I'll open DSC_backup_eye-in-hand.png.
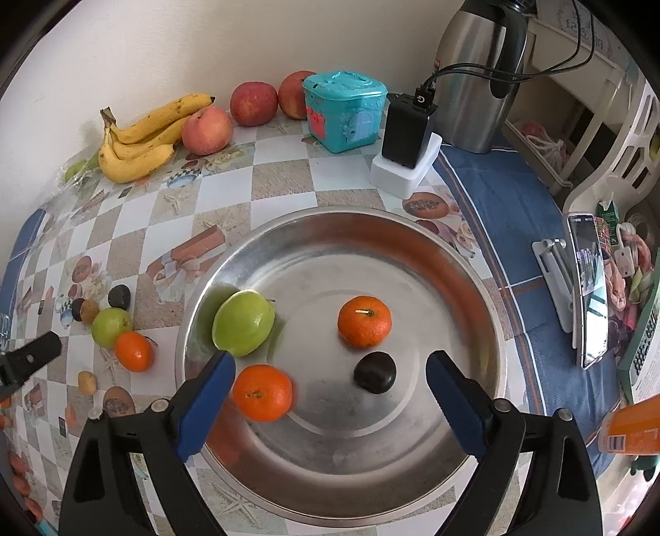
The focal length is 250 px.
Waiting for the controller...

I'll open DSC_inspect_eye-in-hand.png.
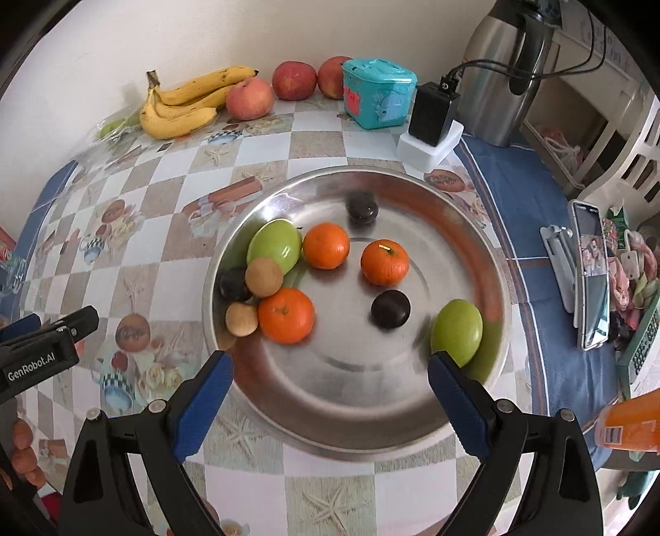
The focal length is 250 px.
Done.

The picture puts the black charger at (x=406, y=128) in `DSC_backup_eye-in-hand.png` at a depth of 19 centimeters.
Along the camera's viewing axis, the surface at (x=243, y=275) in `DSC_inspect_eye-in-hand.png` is 17 centimeters out.
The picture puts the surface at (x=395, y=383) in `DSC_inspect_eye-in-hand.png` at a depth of 17 centimeters.
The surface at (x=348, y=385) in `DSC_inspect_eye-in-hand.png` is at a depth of 17 centimeters.
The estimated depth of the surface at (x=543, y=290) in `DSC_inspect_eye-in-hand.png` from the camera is 20 centimeters.
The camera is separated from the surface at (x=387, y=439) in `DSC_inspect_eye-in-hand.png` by 14 centimeters.
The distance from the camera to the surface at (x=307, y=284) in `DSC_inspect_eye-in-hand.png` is 21 centimeters.
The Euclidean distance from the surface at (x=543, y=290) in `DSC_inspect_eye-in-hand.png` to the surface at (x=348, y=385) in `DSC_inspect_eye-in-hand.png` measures 23 centimeters.
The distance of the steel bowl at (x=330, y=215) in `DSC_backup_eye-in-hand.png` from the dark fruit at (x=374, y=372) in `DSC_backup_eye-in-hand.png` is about 12 centimeters.
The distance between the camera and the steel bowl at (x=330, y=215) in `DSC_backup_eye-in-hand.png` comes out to 20 centimeters.
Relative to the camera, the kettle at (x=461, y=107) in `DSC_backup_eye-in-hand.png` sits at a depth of 25 centimeters.
